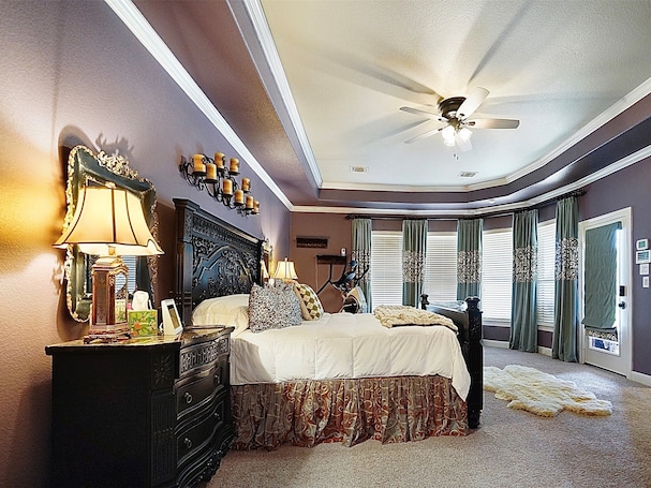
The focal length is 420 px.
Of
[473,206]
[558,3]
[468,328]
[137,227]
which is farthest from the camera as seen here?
[473,206]

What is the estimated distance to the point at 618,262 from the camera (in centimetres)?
524

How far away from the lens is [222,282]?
3.78 metres

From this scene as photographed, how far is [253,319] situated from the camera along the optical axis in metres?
3.09

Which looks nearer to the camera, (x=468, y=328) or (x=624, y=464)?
(x=624, y=464)

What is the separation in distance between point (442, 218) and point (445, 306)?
4379 millimetres

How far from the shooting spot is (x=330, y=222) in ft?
26.8

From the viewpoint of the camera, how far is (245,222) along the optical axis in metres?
4.81

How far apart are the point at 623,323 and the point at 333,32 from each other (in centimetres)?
488

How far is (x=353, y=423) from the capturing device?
2.95 metres

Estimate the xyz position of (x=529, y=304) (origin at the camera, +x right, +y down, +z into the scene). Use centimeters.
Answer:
(346, 102, 707)

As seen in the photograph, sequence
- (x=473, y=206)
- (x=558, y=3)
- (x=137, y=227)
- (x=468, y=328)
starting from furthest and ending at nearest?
(x=473, y=206), (x=468, y=328), (x=558, y=3), (x=137, y=227)

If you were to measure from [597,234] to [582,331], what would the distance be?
1404mm

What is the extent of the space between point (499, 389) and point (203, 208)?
3443mm

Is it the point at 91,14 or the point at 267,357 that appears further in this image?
the point at 267,357

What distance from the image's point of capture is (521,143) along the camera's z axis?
17.3 ft

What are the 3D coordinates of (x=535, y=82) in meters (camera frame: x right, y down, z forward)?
(1.83, -1.41, 3.62)

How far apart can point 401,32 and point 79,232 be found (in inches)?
96.5

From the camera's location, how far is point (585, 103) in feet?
13.3

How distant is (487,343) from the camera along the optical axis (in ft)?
25.3

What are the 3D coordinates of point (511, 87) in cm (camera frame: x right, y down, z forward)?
(166, -140, 373)

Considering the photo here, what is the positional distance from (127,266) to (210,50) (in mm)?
1441
